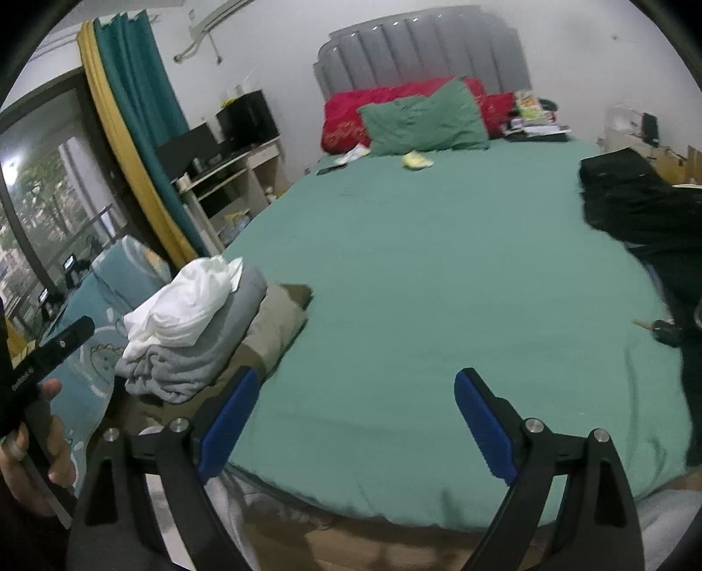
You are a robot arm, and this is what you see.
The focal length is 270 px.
Looking at this photo, what's the depth of the point at [334, 469]? In cm, please.

29.5 cm

What's nearer the camera in this picture, the point at [471, 299] or the point at [524, 476]?

the point at [524, 476]

Estimate how far from the lens the point at [188, 110] is. In cm, please.

161.5 cm

Depth ordering question: the point at [358, 479] in front of the point at [215, 346] relative to the camera? Reply YES or NO.

YES

